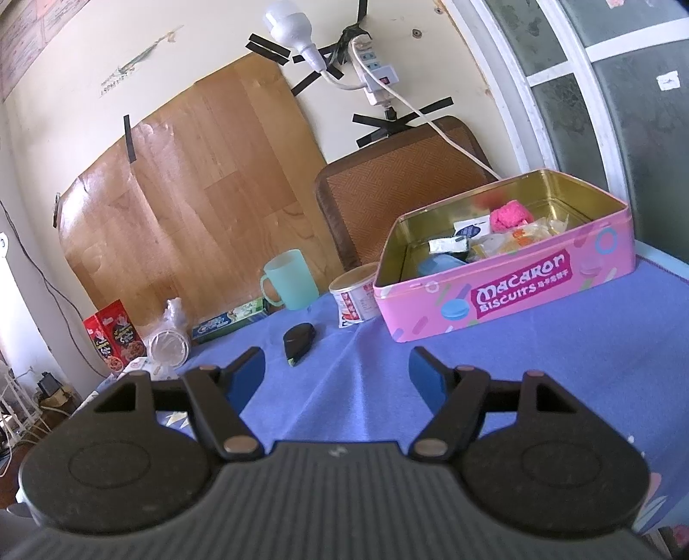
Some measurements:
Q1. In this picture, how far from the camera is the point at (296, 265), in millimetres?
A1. 604 mm.

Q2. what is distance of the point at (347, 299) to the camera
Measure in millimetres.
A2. 423 mm.

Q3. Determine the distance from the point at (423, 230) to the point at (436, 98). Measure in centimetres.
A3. 29.7 cm.

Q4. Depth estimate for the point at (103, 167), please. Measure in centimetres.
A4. 62.3 cm.

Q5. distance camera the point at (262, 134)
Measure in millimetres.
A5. 609 mm.

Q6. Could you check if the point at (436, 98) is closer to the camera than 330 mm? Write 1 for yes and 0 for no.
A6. 0

